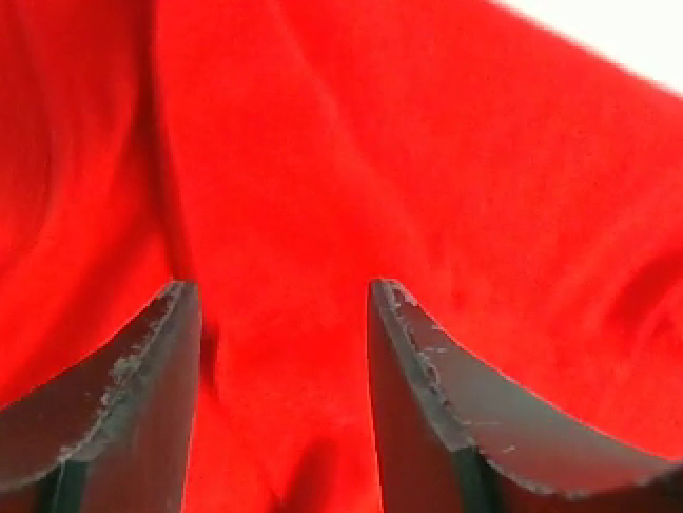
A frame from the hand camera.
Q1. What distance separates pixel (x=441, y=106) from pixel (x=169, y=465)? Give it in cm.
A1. 17.4

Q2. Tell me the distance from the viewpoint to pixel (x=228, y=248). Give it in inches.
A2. 8.2

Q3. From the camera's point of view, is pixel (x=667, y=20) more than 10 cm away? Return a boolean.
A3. True

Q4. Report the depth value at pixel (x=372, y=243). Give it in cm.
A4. 23.9

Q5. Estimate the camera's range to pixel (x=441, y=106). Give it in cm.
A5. 25.7

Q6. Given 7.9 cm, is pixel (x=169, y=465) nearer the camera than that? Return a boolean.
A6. False

